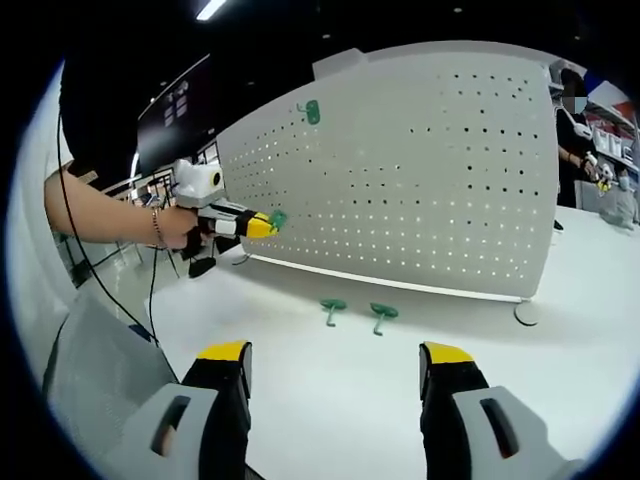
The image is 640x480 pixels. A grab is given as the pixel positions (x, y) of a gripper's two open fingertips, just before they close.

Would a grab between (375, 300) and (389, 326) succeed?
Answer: Yes

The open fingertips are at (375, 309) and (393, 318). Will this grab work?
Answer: No

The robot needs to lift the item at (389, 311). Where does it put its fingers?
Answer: [[361, 307], [409, 316]]

